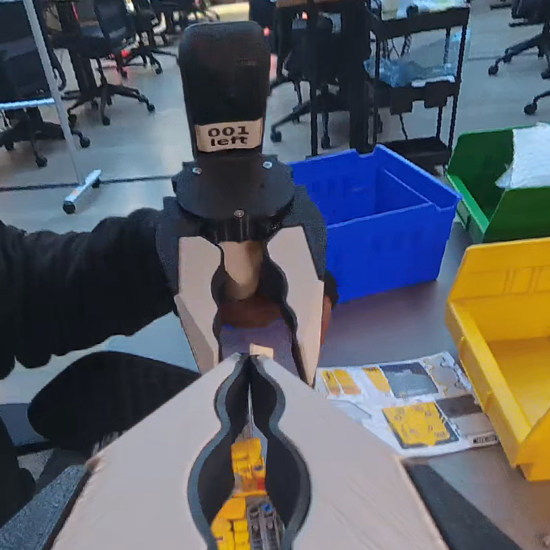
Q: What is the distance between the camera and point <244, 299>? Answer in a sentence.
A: It's 14.7 in away.
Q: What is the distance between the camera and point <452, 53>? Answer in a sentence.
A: It's 112.5 in away.
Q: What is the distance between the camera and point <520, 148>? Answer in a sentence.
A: It's 29.8 in away.
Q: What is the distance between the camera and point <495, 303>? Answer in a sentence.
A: It's 21.4 in away.
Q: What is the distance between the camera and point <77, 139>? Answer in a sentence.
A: It's 161.7 in away.
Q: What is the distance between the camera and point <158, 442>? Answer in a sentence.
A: It's 3.8 in away.
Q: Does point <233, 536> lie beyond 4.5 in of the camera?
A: yep
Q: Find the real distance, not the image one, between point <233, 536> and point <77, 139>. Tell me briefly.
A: Looks like 165.2 in.
